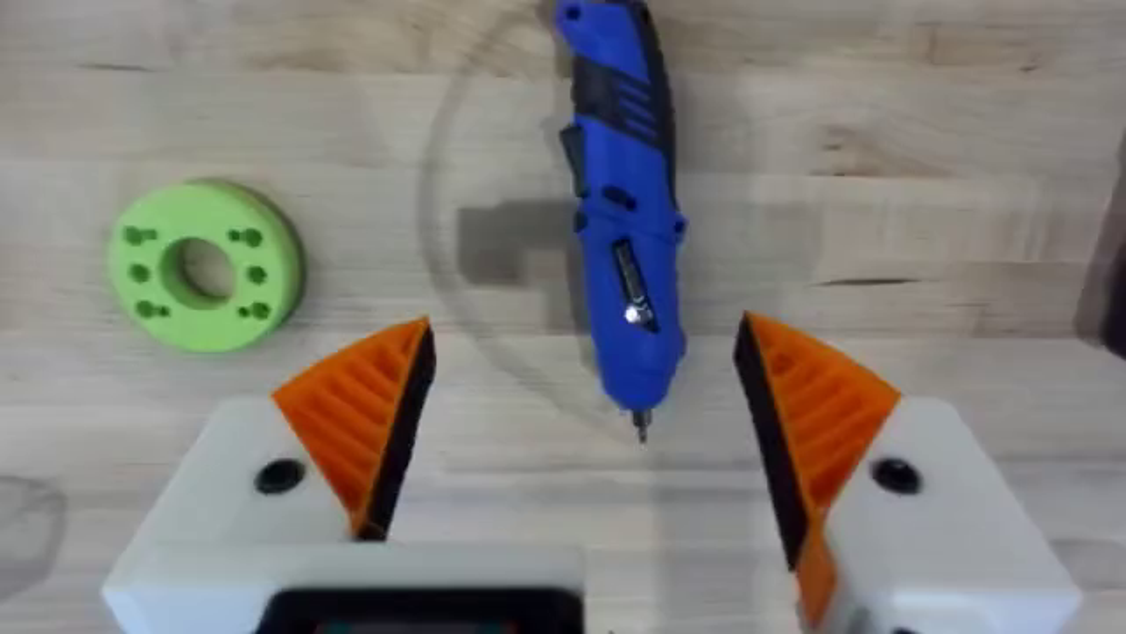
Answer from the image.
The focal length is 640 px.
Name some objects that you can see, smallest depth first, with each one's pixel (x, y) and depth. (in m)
blue electric screwdriver: [620, 141], 0.298 m
black object: [614, 194], 0.304 m
black object: [572, 138], 0.306 m
black object: [636, 294], 0.315 m
green plastic ring: [263, 249], 0.322 m

